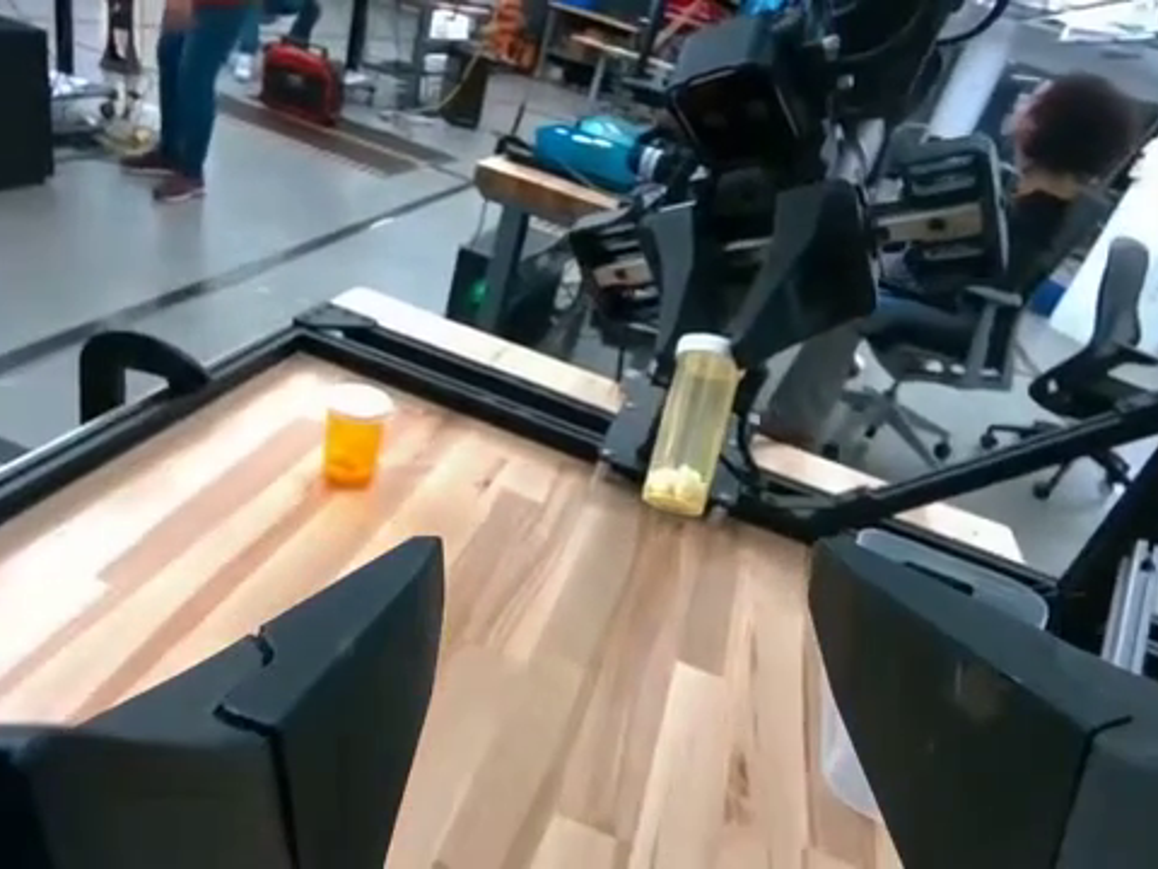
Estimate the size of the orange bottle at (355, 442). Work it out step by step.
Actual span ~ 7.6 cm
Edges: (353, 485), (360, 384)
Span in pixels = sqrt((360 - 353)**2 + (485 - 384)**2) = 101 px
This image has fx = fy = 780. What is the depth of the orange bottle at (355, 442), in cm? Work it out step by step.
Depth = focal length * actual span / span in pixels = 780 * 7.6 / 101 = 58.7 cm
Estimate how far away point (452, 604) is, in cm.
51.3
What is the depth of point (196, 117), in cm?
327.1
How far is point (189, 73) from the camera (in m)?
3.15
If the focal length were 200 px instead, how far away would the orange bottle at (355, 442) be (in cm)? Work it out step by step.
Depth = focal length * actual span / span in pixels = 200 * 7.6 / 101 = 15.0 cm
